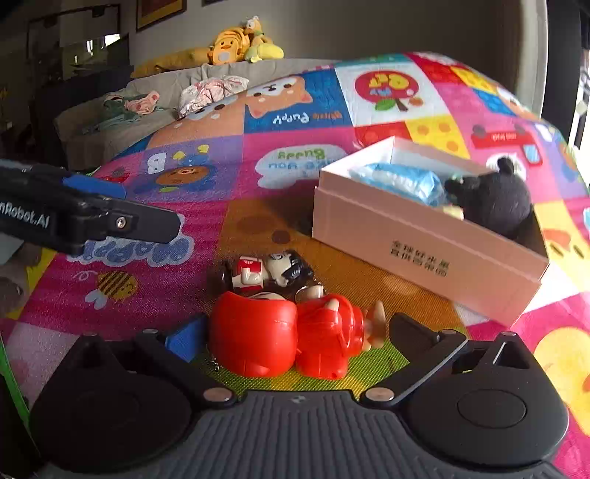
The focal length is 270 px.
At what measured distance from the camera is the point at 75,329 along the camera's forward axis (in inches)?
6.12

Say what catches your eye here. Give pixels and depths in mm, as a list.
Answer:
- blue packet (401,180): 238 mm
- pink box (424,246): 188 mm
- red figure toy (280,335): 106 mm
- play mat (229,221): 280 mm
- small keychain figurine (265,272): 186 mm
- black plush (494,199): 191 mm

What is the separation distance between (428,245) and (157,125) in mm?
1357

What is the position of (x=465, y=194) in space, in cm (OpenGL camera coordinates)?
(14.9, 4.9, -21.1)

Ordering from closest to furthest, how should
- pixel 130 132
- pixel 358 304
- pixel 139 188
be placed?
pixel 358 304 < pixel 139 188 < pixel 130 132

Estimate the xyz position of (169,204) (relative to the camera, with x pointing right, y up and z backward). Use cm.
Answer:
(-15.8, 5.5, -30.7)

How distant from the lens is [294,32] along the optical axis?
1.137 meters

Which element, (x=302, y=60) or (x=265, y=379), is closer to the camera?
(x=265, y=379)

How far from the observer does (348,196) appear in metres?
0.210

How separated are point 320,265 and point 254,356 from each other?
0.434 feet

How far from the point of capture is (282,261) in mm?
186

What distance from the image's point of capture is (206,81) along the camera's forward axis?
1.063 metres

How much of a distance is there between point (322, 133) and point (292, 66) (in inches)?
36.98

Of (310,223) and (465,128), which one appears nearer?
(310,223)

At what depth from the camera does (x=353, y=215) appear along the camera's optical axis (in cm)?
21.5

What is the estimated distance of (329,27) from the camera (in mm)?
1054

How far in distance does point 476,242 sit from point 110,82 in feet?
8.527

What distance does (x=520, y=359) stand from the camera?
0.062 m
